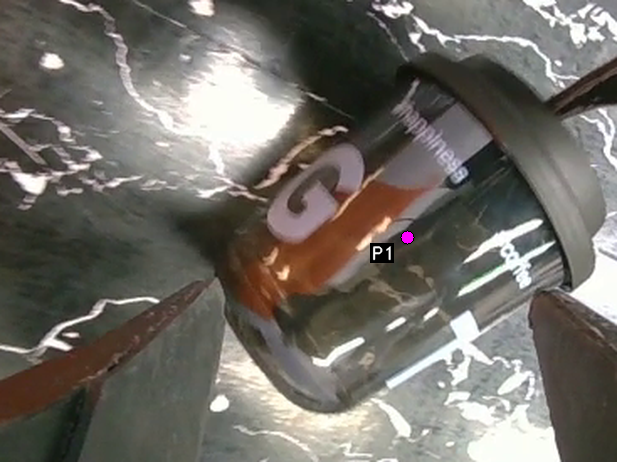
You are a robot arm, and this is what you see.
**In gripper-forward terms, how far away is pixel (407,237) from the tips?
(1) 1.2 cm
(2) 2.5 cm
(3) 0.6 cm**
2

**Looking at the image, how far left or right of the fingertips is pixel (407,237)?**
right: 0.6 cm

